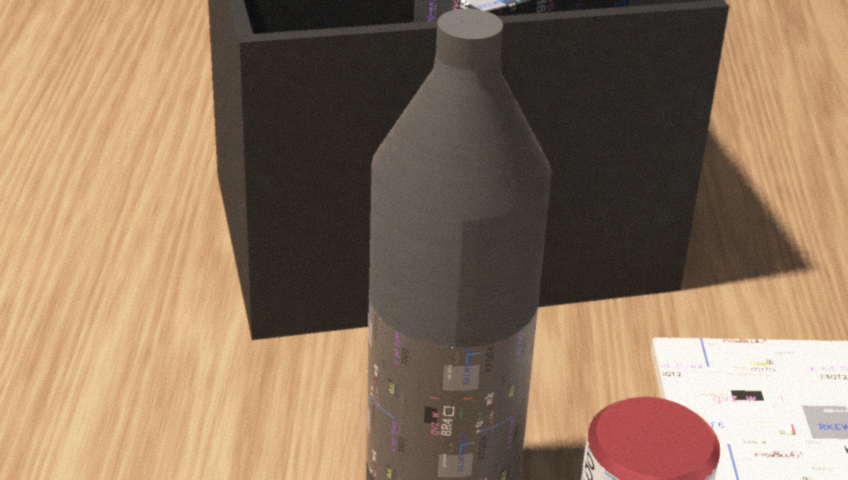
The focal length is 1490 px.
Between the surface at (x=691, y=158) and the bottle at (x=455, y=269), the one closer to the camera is the bottle at (x=455, y=269).
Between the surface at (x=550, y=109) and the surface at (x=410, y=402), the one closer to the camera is the surface at (x=410, y=402).
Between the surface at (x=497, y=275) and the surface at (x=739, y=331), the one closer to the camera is the surface at (x=497, y=275).
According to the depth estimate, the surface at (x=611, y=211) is 0.981 meters from the camera.
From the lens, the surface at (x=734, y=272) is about 1.057 meters away.
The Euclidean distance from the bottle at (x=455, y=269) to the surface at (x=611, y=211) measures 0.296 meters.
